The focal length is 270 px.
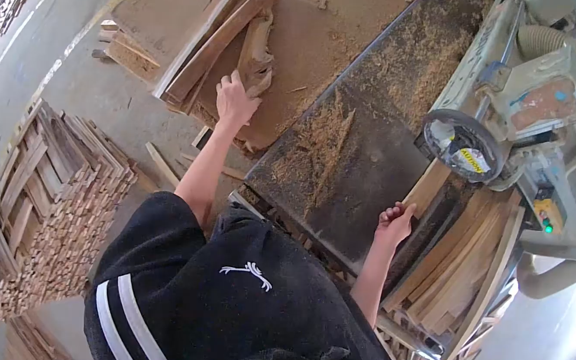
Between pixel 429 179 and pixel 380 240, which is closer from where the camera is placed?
pixel 380 240

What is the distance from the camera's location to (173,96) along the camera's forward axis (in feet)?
1.91

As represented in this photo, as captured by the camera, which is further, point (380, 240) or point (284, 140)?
point (284, 140)

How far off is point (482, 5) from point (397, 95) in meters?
0.69

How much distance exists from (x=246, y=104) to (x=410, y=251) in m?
0.54

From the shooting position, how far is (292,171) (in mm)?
641

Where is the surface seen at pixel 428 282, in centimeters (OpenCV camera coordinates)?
(38.4, 28.6, 61.9)

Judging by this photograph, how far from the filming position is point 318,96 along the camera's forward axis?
664 mm

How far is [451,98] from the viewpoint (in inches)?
21.04

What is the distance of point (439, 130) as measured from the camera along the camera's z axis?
58.3cm

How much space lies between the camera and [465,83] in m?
0.51

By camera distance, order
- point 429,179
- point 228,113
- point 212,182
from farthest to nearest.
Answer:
point 429,179, point 228,113, point 212,182

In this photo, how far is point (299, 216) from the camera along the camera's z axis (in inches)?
25.07

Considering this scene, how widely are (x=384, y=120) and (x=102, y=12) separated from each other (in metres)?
2.09

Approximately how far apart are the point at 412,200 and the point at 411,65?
1.285 feet

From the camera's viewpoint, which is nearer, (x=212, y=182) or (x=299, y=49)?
(x=212, y=182)

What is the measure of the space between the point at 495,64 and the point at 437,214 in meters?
0.41

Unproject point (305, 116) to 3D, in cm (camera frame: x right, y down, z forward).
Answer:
(4.4, -16.0, 65.5)

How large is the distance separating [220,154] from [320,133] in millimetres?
271

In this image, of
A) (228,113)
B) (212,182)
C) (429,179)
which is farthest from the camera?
(429,179)

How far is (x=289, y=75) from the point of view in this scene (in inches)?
26.23

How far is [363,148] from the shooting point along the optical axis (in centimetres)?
66.7

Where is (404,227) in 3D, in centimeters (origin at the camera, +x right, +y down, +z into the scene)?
(27.0, 11.4, 57.4)
